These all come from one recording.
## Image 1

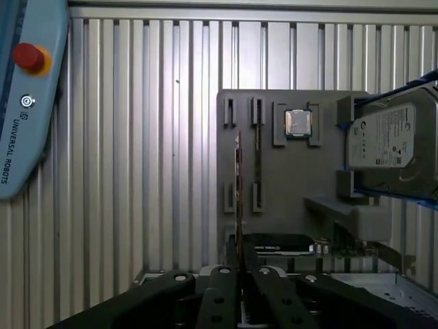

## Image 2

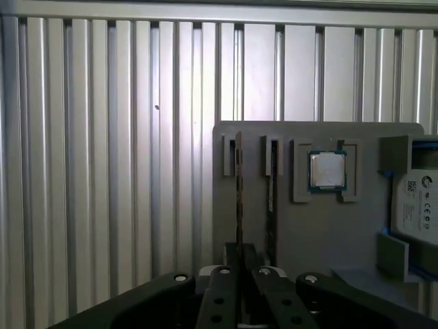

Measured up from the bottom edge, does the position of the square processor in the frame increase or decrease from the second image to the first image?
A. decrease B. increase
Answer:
B
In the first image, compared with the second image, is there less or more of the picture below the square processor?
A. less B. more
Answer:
B
